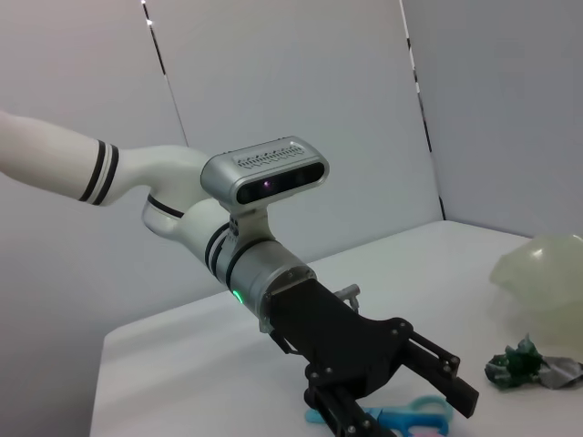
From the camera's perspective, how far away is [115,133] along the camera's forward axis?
0.841 metres

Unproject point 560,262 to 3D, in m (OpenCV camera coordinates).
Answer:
(0.269, 0.044, 0.569)

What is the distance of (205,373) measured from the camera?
61.2cm

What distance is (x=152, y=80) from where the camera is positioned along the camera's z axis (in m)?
0.843

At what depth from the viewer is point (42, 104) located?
81.0 cm

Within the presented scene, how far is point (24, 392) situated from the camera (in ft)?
2.822

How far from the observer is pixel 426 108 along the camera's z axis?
934mm

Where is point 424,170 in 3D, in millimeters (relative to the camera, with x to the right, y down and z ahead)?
(223, -86, 968)

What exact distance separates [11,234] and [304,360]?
1.680 feet

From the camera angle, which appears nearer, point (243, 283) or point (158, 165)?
point (243, 283)

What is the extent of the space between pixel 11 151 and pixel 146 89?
352mm

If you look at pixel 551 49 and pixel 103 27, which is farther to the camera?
pixel 103 27

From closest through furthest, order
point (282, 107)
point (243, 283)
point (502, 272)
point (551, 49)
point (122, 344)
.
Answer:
point (243, 283), point (502, 272), point (551, 49), point (122, 344), point (282, 107)

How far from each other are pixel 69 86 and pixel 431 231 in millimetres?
609

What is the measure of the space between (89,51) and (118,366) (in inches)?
17.91

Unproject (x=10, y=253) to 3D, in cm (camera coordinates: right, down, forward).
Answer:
(-42.6, 5.0, 82.7)

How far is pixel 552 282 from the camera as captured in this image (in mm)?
558

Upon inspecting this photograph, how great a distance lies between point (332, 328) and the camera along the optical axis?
0.384 metres

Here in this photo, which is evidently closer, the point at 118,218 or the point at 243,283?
the point at 243,283

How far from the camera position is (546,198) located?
2.363ft

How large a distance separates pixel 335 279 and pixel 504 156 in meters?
0.294

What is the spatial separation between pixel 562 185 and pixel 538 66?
14.7 centimetres

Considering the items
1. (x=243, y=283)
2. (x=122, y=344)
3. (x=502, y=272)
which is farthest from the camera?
(x=122, y=344)
